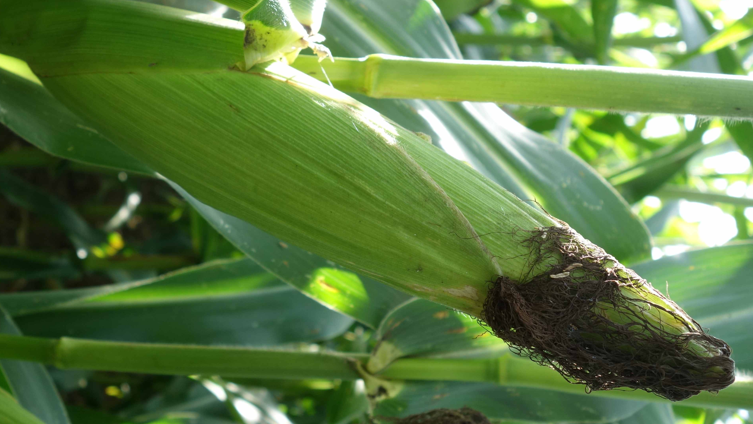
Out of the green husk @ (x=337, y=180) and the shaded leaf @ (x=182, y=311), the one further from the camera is the shaded leaf.
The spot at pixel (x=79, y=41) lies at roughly 30.3 cm from the camera.
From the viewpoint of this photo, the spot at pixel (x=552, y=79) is 29.8 cm away.
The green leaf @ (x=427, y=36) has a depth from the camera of 43.1 cm.
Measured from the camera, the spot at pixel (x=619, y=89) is 29.2 cm away.
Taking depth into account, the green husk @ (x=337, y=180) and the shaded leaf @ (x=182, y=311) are 24.8 cm apart.
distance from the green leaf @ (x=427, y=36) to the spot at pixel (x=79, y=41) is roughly 18.2 cm
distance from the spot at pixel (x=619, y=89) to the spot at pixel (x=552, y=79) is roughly 2.0 cm
